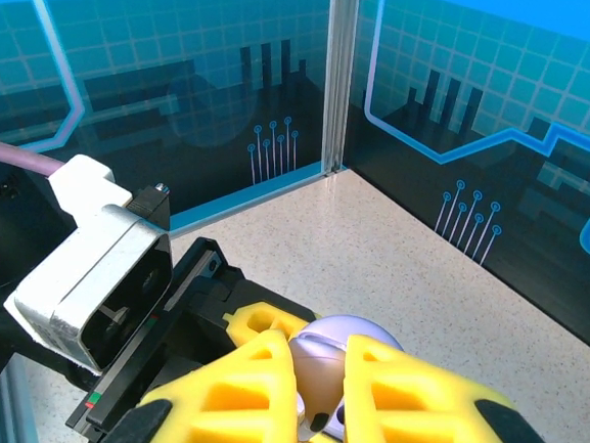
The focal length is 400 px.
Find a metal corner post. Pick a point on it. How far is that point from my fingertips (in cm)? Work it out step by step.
Where the fingertips would meet: at (321, 356), depth ≈ 9.3 cm
Metal corner post: at (345, 11), depth ≈ 77.9 cm
Forward = object depth - fingertip depth = 77.9 - 9.3 = 68.6 cm
Right of the fingertips ≈ 5.7 cm
Down from the fingertips ≈ -41.8 cm
Distance = √(forward² + right² + down²) = √(68.6² + 5.7² + (-41.8)²) = 80.5 cm
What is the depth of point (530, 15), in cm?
53.5
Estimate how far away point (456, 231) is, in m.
0.766
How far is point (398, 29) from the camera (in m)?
0.720
